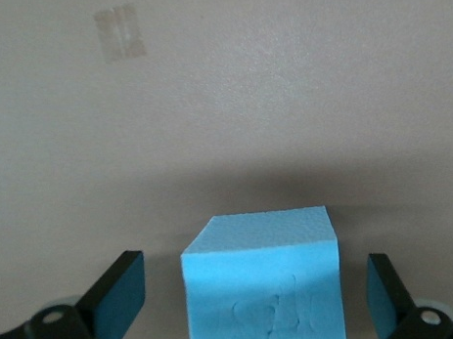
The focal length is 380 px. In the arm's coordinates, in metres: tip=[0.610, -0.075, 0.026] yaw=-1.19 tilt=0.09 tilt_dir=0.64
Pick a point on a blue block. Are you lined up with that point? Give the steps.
Blue block: at (263, 285)
Spot straight below the gripper: (257, 260)
Gap right in the image ≈ 0.006 m
Gap up in the image ≈ 0.004 m
Image right, in the arm's axes = (cos(yaw), sin(yaw)) = (cos(-1.19), sin(-1.19)) = (0.372, -0.928)
Image up, in the arm's axes = (-sin(yaw), cos(yaw)) = (0.928, 0.372)
Move = gap right * image right + gap up * image up = 0.006 * (0.372, -0.928) + 0.004 * (0.928, 0.372) = (0.006, -0.004) m
Target = tip + move = (0.610, -0.075) + (0.006, -0.004) = (0.616, -0.079) m
Length of the move = sqrt(0.006^2 + (-0.004)^2) = 0.007 m
Lined up (within 0.02 m)? 0.007 < 0.02, so yes
